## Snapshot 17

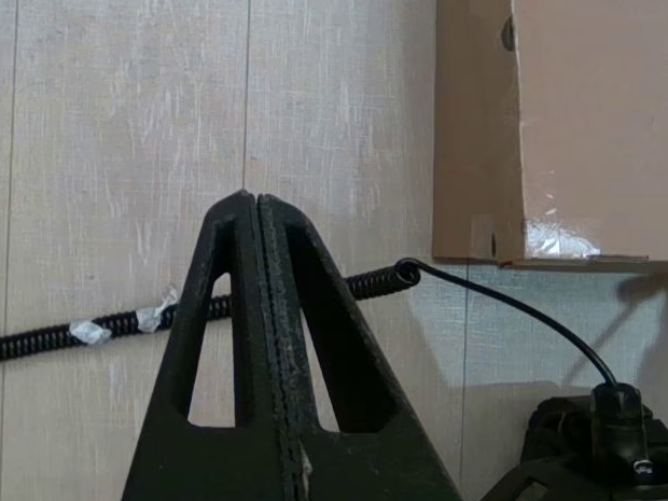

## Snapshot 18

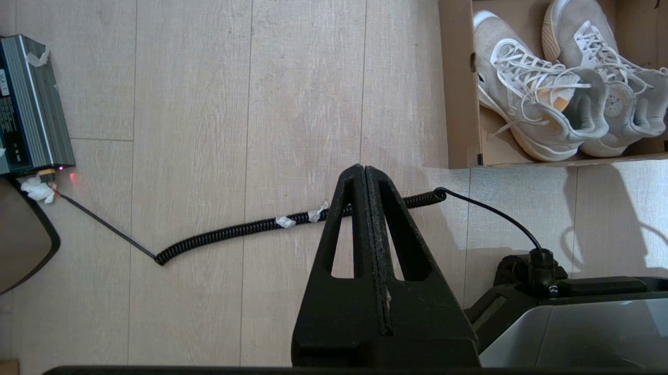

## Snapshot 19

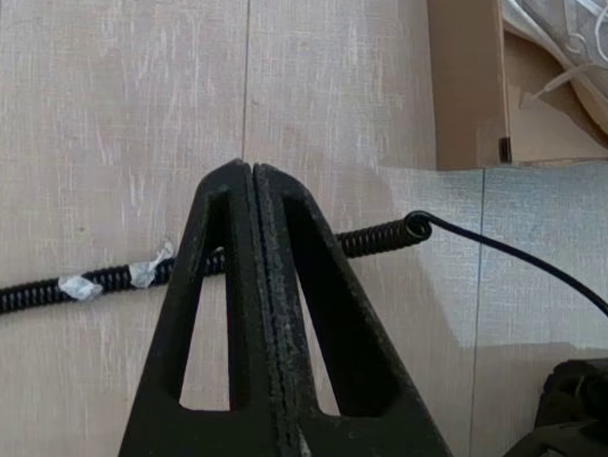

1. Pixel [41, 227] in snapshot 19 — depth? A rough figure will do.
59 centimetres
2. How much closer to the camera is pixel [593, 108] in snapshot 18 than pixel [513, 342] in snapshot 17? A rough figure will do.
17 centimetres
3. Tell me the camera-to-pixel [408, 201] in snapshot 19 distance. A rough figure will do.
64 centimetres
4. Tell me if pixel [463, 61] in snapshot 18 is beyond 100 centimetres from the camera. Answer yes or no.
no
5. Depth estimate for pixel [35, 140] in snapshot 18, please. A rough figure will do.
54 centimetres
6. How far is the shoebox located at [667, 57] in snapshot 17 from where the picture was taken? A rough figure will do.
56 centimetres
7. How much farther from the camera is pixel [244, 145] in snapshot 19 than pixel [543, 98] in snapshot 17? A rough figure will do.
9 centimetres
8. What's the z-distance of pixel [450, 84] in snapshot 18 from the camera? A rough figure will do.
59 centimetres
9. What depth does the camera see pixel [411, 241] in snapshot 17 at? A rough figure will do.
66 centimetres
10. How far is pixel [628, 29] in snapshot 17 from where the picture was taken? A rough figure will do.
55 centimetres
